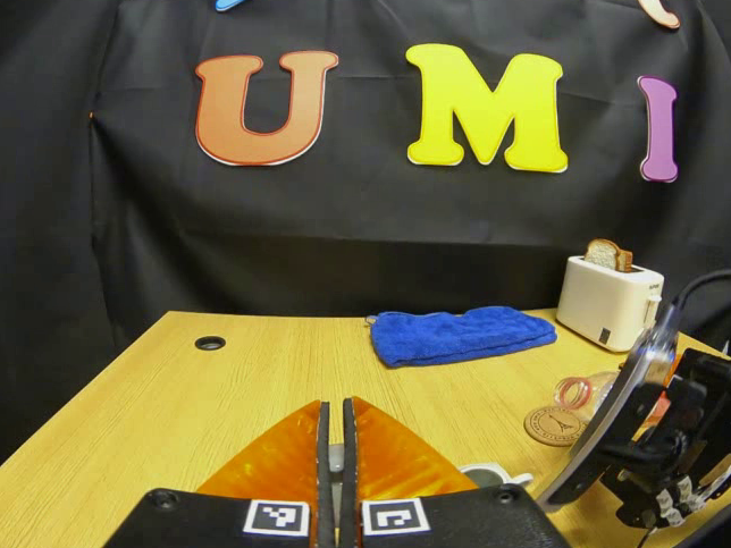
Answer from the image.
distance camera the white toaster @ (610,301)
Use millimeters.

~541 mm

Is the coaster @ (554,423) in excess of 520 mm from the lens?

no

what depth is the folded blue towel @ (461,336) at
Use millimeters.

~596 mm

